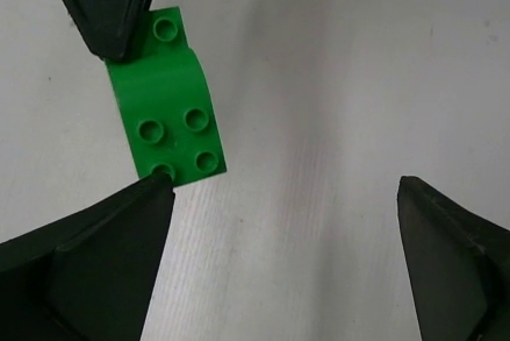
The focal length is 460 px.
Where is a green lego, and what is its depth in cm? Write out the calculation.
Location: (174, 113)
Edges: (140, 22), (188, 183)
Size in pixels = √((188 - 140)² + (183 - 22)²) = 168 px
True size ≈ 6.1 cm
Distance from the camera = focal length × true size / size in pixels = 460 × 6.1 / 168 = 16.7 cm
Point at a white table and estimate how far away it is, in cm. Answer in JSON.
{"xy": [424, 37], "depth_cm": 41.1}
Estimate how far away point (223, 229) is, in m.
0.365
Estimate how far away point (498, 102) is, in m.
0.394
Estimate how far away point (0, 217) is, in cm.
36.7
